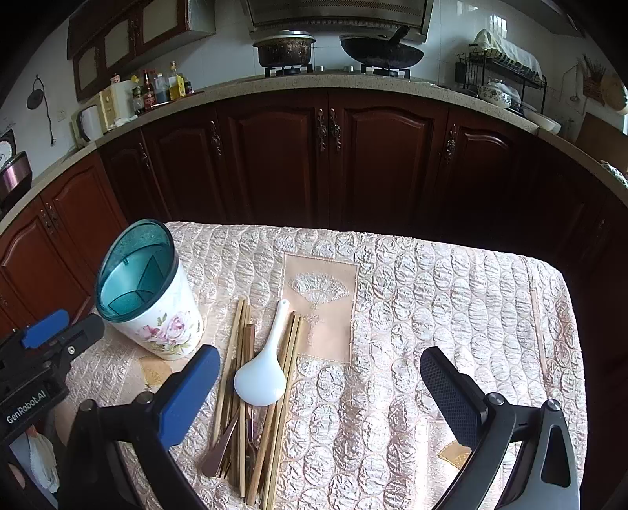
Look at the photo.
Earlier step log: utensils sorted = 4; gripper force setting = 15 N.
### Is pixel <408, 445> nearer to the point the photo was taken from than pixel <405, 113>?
Yep.

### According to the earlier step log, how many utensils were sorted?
The log states that 4 utensils were sorted.

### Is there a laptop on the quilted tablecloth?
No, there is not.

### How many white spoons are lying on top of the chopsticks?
There is one white spoon lying on top of the chopsticks.

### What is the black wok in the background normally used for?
It is normally used for cooking food, such as by stir-frying.

